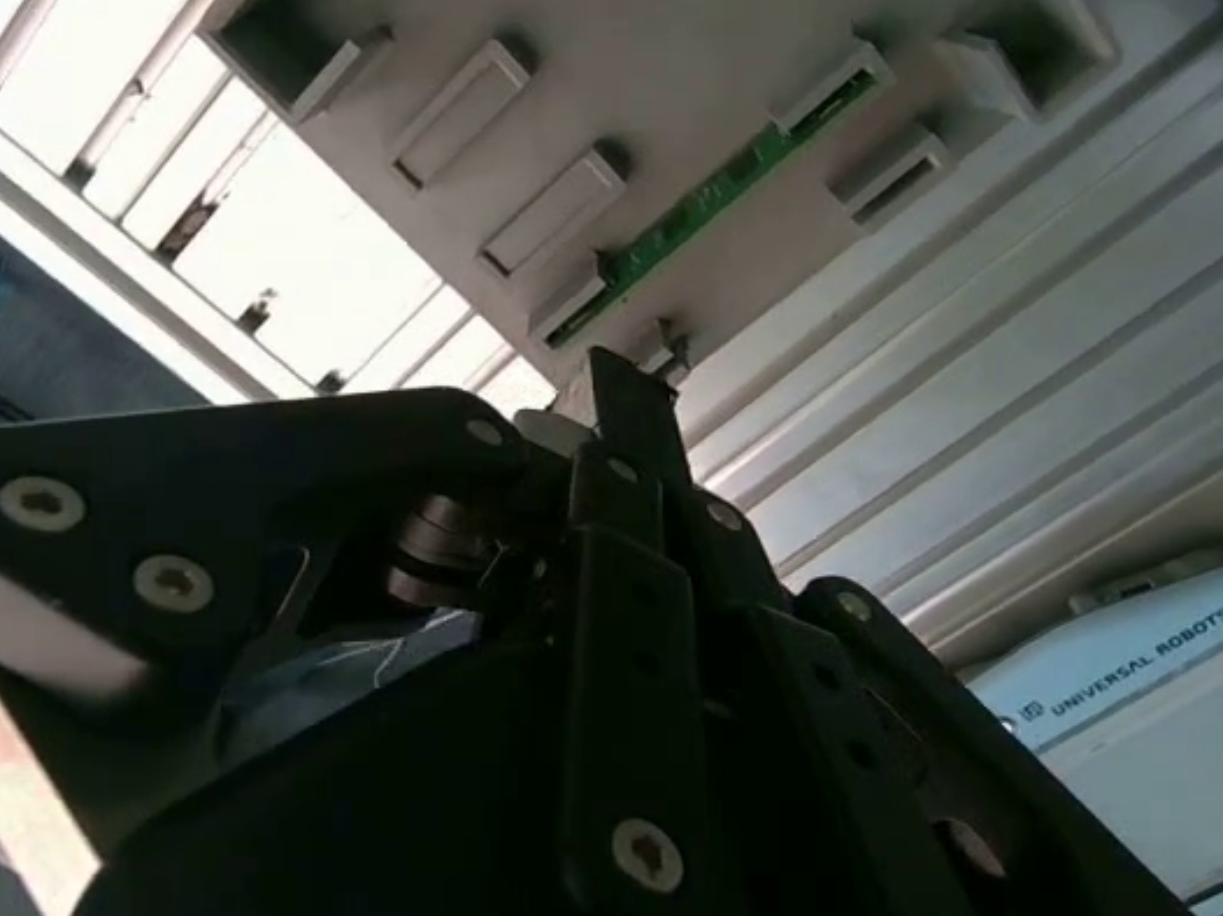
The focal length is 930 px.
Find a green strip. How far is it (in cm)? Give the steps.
Location: (626, 268)
Opposite edges: (604, 284), (869, 71)
Span in pixels = sqrt((869 - 604)**2 + (284 - 71)**2) = 340 px
Actual span ~ 10.7 cm
Distance = focal length * actual span / span in pixels = 930 * 10.7 / 340 = 29.3 cm
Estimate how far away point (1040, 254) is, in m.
0.34
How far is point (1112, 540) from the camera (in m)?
0.40
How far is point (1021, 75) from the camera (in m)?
0.28
